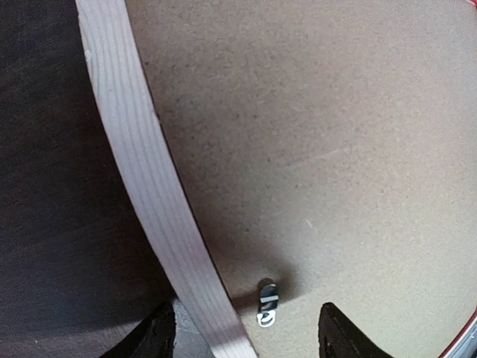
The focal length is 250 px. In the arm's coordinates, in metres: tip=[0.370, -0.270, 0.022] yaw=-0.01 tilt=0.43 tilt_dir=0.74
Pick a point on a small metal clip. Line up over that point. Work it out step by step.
Small metal clip: pixel (267, 299)
Where the gripper would land: (237, 296)
Gap right in the picture: about 0.016 m
Gap up in the picture: about -0.005 m
Picture right, in the arm's axes = (cos(yaw), sin(yaw)) = (cos(-0.01), sin(-0.01)) = (1.000, -0.010)
Picture up, in the arm's axes = (-sin(yaw), cos(yaw)) = (0.010, 1.000)
Move = gap right * picture right + gap up * picture up = 0.016 * (1.000, -0.010) + (-0.005) * (0.010, 1.000) = (0.016, -0.005) m
New position = tip + move = (0.370, -0.270) + (0.016, -0.005) = (0.386, -0.275) m
Distance to move = sqrt(0.016^2 + (-0.005)^2) = 0.017 m
Lined up before moving (within 0.02 m)? 0.017 < 0.02, so yes
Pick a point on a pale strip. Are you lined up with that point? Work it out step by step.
Pale strip: pixel (142, 165)
Where the gripper would land: (237, 296)
Gap right in the picture: about -0.036 m
Gap up in the picture: about 0.062 m
Picture right, in the arm's axes = (cos(yaw), sin(yaw)) = (cos(-0.01), sin(-0.01)) = (1.000, -0.010)
Picture up, in the arm's axes = (-sin(yaw), cos(yaw)) = (0.010, 1.000)
Move = gap right * picture right + gap up * picture up = -0.036 * (1.000, -0.010) + 0.062 * (0.010, 1.000) = (-0.035, 0.062) m
New position = tip + move = (0.370, -0.270) + (-0.035, 0.062) = (0.335, -0.208) m
Distance to move = sqrt((-0.035)^2 + 0.062^2) = 0.071 m
Lined up (within 0.02 m)? 0.071 >= 0.02, so no
